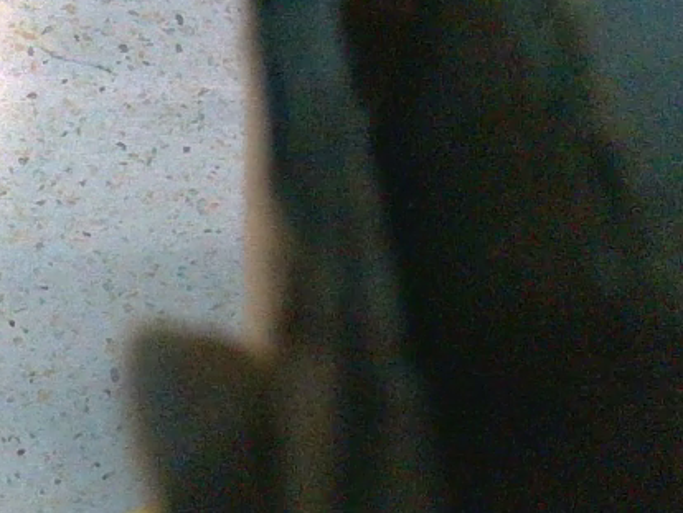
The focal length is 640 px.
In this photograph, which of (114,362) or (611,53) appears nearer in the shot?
(114,362)

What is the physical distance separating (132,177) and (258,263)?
0.202ft

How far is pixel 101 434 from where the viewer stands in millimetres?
231

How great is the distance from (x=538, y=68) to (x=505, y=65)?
14mm

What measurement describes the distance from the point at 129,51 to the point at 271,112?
6.1 cm

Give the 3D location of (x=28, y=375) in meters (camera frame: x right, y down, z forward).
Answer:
(-0.111, 0.042, 0.218)

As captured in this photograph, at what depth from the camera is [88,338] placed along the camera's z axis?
0.229 metres

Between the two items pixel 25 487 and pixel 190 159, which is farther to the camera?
pixel 190 159

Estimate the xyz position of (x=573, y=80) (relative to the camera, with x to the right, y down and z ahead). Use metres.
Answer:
(0.092, -0.071, 0.265)

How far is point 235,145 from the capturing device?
26.2 cm

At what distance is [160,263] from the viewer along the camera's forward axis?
24.5 cm

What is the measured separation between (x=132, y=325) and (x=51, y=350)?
30 millimetres

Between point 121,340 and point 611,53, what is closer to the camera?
point 121,340

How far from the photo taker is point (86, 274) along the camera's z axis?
229mm

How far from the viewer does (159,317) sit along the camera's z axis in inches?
9.59

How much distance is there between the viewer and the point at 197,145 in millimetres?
253

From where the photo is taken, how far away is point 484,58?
10.29 inches

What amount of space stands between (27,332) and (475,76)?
19.6cm

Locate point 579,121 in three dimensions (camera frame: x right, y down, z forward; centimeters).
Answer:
(9.4, -5.3, 26.2)

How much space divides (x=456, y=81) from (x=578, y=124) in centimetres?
5.1

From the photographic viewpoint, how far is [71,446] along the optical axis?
0.739 ft
